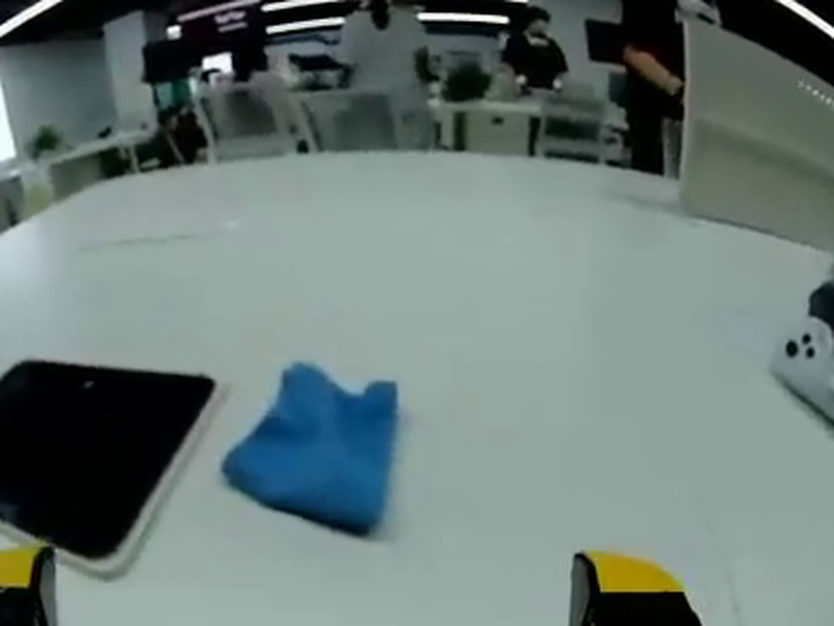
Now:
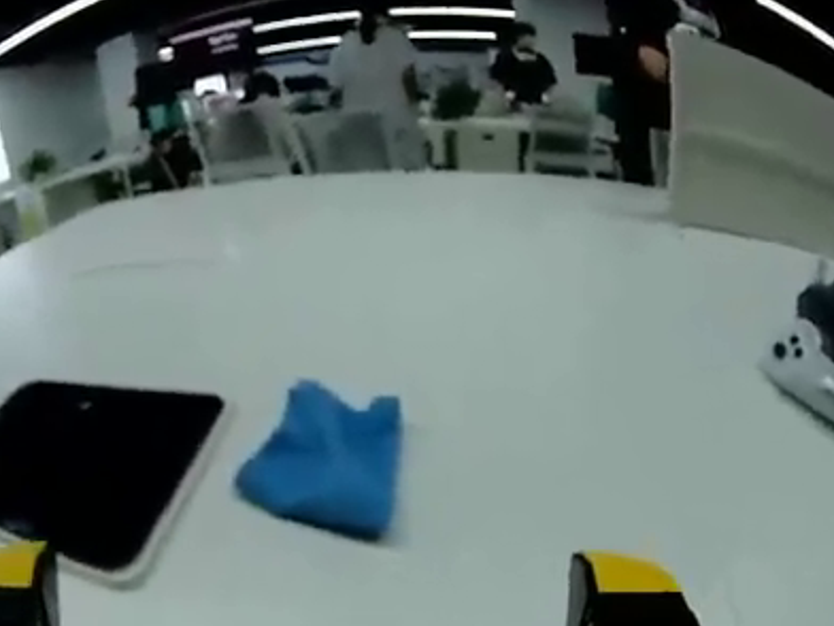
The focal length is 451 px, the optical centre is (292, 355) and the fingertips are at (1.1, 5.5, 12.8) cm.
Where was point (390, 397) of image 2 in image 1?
[387, 382]
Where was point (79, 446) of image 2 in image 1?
[71, 427]
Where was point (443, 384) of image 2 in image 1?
[440, 369]
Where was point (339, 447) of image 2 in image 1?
[332, 434]
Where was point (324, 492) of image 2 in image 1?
[315, 481]
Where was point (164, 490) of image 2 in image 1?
[151, 475]
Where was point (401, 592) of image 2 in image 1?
[390, 589]
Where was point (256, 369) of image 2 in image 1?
[252, 346]
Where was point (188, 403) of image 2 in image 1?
[179, 384]
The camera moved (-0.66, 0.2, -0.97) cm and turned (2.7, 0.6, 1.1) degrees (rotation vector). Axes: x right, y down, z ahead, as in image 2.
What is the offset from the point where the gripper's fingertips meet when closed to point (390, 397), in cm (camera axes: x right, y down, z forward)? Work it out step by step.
Match in image 1: (387, 382)
Lens distortion: small
Corrected for the turn = (387, 382) rotated by (-2.7, -0.6, -1.1) degrees = (383, 402)
Parallax in x = 383 - 390 = -7 px, too small to triangulate
Estimated depth ≈ 27.3 cm
Right of the camera = (x - centre x) * depth / focal length = (390 - 292) * 27.3 / 451 = 5.9 cm
Down from the camera = (y - centre y) * depth / focal length = (397 - 355) * 27.3 / 451 = 2.5 cm
Offset = (right, down, depth) - fingertips = (5.9, 2.5, 27.3) - (1.1, 5.5, 12.8) = (4.8, -3.0, 14.5) cm
Is that point where the fingertips would close? no
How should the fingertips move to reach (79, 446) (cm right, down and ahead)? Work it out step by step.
Match in image 1: (71, 427)
Lens distortion: too large to triangulate
Estimated depth ≈ 29.8 cm
Right of the camera ≈ -15.5 cm
Down from the camera ≈ 6.6 cm
Offset = (right, down, depth) - fingertips = (-15.5, 6.6, 29.8) - (1.1, 5.5, 12.8) = (-16.6, 1.1, 17.0) cm
Is that point where the fingertips would close? no
